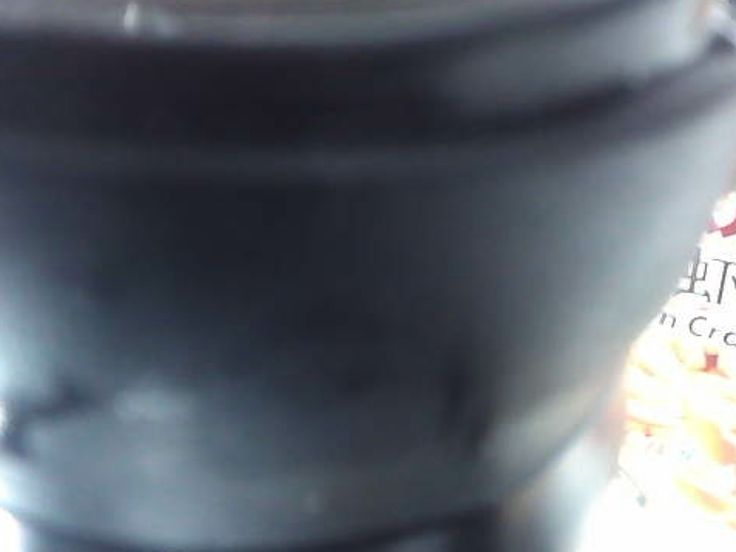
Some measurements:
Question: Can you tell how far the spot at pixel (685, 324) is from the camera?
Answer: Somewhere near 7.3 inches.

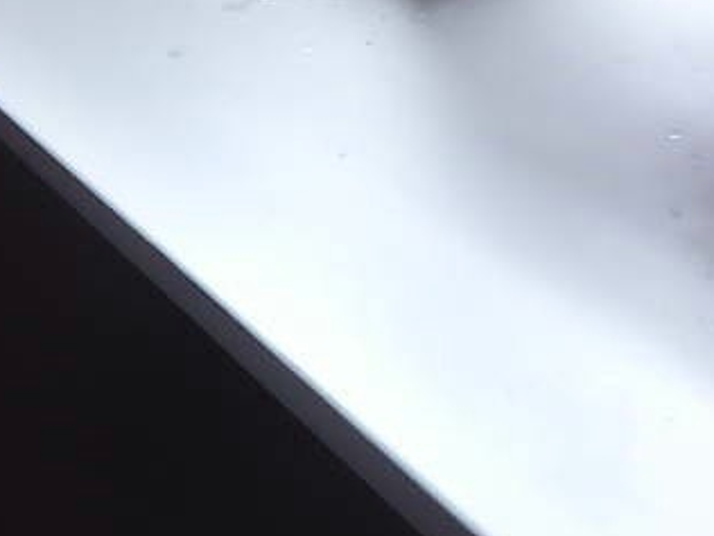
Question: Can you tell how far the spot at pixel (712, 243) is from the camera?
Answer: Somewhere near 8.8 inches.

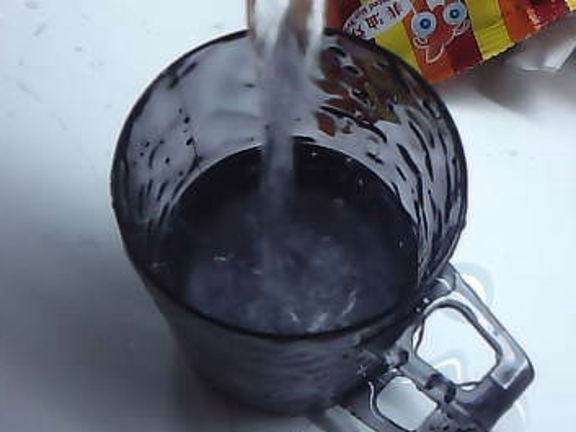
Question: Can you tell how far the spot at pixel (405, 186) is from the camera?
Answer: Somewhere near 8.0 inches.

